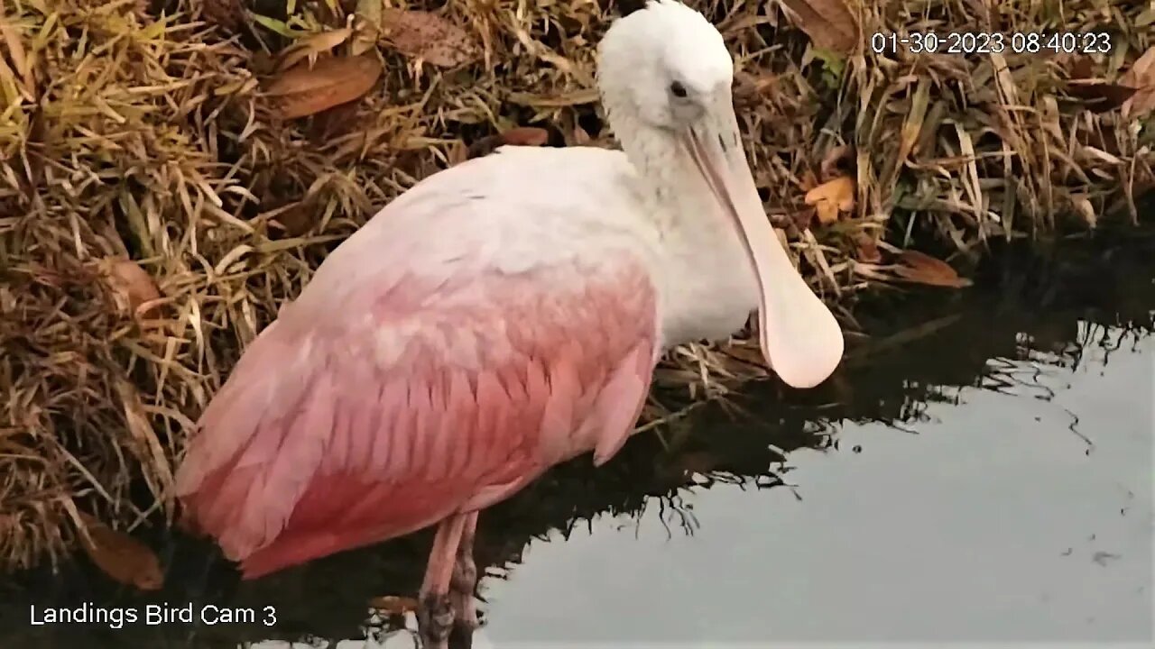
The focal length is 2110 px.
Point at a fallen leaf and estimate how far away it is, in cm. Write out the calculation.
Location: (322, 85)
Endpoints: (272, 101), (380, 67)
Size in the image = √((380 - 272)² + (101 - 67)²) = 113 px
Physical size ≈ 9.0 cm
Depth = focal length × physical size / size in the image = 2110 × 9.0 / 113 = 168.1 cm
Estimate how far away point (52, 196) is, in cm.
161.7
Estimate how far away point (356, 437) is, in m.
1.476
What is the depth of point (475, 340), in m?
1.474
